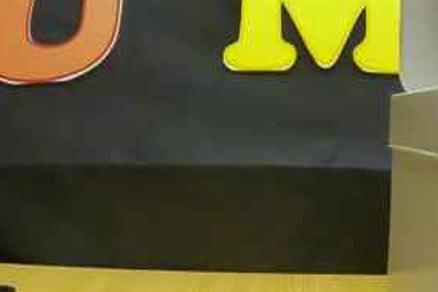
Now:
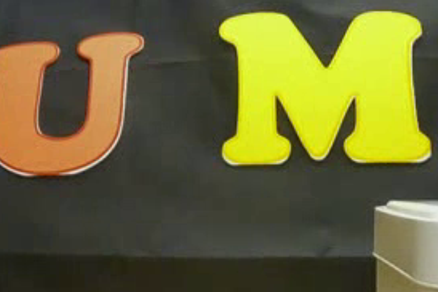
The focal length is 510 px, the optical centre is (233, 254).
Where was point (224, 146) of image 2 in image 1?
[225, 51]
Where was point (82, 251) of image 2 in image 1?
[72, 162]
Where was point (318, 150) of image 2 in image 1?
[326, 58]
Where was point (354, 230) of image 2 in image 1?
[361, 138]
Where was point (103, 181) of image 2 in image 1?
[96, 88]
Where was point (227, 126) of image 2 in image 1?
[230, 32]
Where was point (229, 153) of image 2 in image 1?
[230, 59]
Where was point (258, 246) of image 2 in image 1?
[259, 157]
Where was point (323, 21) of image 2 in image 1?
out of view
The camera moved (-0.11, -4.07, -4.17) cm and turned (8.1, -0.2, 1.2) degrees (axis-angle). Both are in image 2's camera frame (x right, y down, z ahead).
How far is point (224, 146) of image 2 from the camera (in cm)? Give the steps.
Match in image 1: (225, 51)
Lens distortion: too large to triangulate
Depth by eye ~ 77.5 cm
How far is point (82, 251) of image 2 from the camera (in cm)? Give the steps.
Match in image 1: (72, 162)
Lens distortion: too large to triangulate
Depth by eye ~ 77.5 cm
